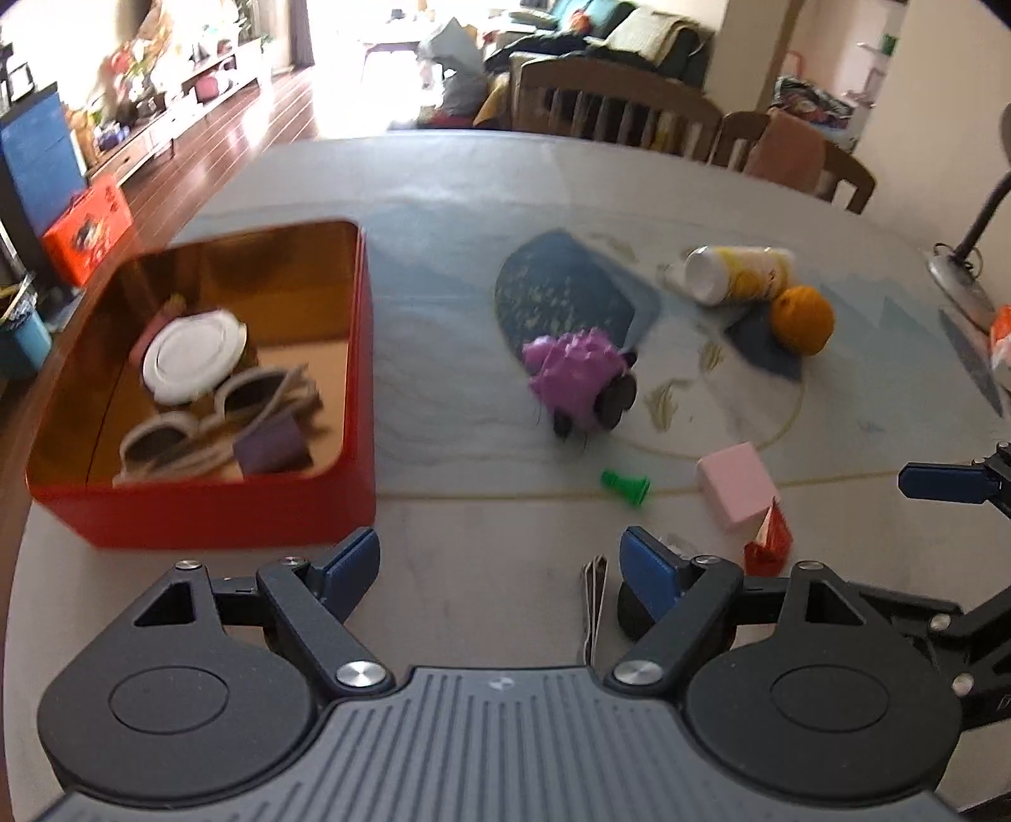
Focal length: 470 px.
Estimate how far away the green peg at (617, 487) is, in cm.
24.0
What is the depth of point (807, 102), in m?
2.22
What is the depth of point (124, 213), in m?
1.53
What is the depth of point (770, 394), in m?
0.29
